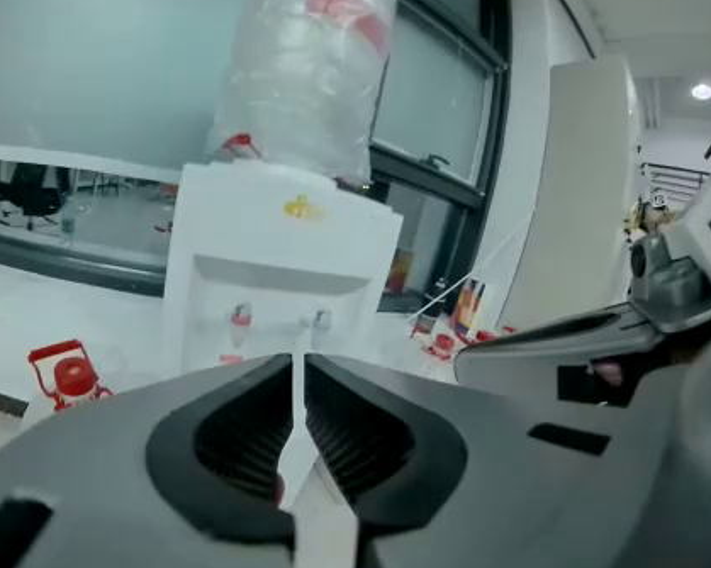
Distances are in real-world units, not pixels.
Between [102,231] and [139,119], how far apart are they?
45.7 cm

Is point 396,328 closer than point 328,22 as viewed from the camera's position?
No

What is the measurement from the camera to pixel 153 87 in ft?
1.58

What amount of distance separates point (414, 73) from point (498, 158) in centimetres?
64.7

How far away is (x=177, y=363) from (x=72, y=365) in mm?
186

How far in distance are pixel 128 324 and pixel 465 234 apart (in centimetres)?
157.4

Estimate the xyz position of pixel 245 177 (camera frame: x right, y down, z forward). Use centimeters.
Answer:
(-11.3, -11.0, 23.2)

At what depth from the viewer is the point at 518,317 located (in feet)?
4.00

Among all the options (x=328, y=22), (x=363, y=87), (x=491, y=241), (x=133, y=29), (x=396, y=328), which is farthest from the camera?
(x=491, y=241)

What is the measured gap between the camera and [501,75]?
43.83 inches

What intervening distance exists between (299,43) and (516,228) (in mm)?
1315

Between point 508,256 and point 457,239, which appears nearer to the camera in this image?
point 508,256

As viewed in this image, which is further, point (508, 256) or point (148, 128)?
point (508, 256)

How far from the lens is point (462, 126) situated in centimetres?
117.8

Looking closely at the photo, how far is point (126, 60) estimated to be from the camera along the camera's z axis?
1.285ft

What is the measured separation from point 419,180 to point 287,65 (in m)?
0.95

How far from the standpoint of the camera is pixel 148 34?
388 mm

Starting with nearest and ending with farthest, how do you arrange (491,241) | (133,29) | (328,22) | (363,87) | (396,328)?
(328,22) < (363,87) < (133,29) < (396,328) < (491,241)

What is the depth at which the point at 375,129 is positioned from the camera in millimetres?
941

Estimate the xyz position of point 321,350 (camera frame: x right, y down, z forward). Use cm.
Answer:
(-5.3, 10.9, 41.9)

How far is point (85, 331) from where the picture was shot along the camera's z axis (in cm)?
42.2

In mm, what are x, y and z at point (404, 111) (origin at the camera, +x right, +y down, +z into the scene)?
(249, -738, 974)

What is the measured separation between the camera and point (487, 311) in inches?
52.20
